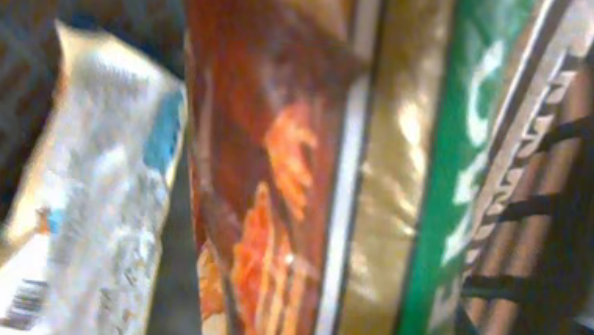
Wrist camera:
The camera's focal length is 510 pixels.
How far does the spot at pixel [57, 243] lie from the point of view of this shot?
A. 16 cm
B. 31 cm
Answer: B. 31 cm
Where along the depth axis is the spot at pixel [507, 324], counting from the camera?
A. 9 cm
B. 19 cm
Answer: B. 19 cm
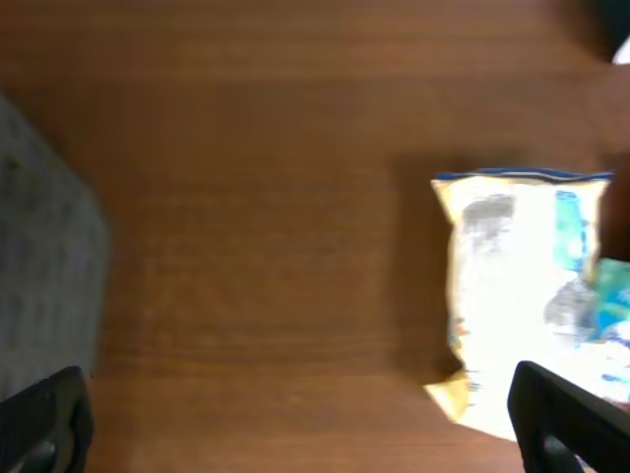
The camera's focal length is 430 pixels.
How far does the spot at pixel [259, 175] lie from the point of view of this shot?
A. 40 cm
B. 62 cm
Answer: A. 40 cm
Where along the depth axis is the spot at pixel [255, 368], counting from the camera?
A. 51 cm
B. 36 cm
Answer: B. 36 cm
